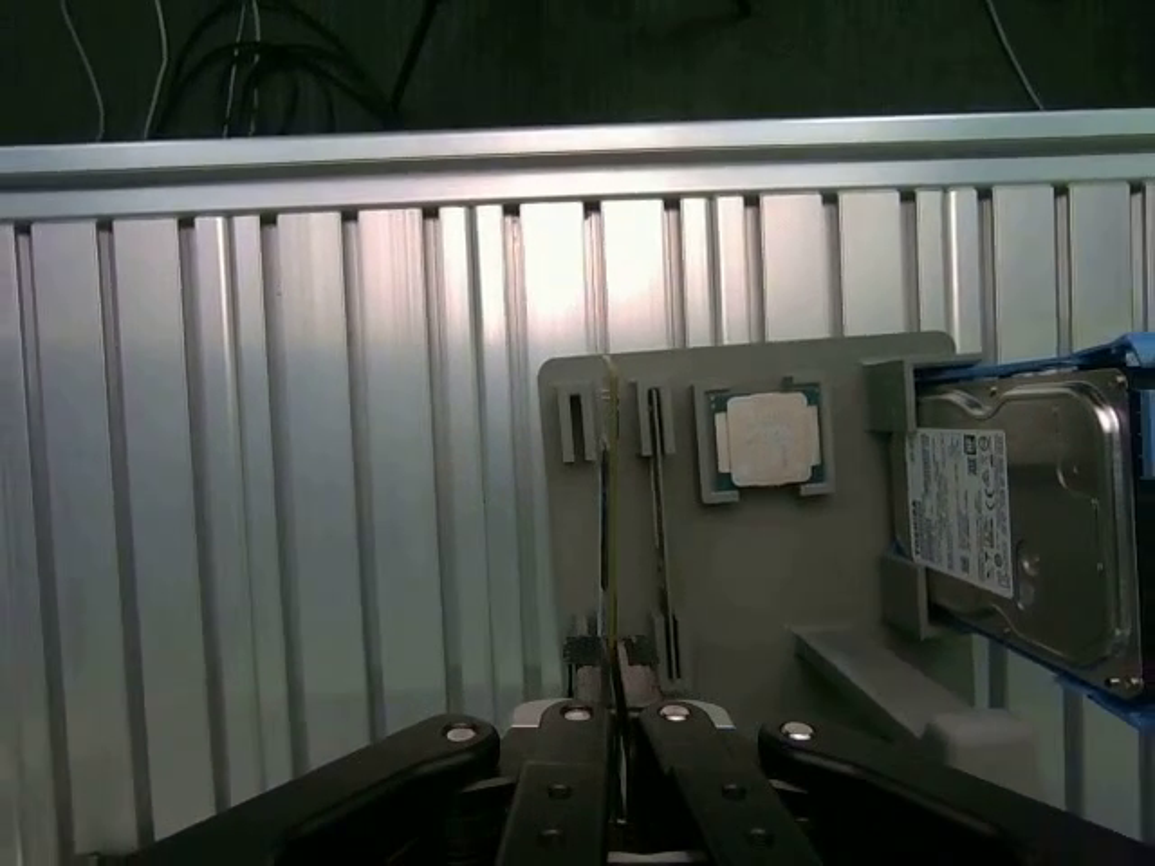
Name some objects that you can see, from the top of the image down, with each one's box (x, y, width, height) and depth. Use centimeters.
- gray plastic tray: [540, 332, 415, 393], 34.6 cm
- silver hard drive: [892, 370, 250, 326], 24.5 cm

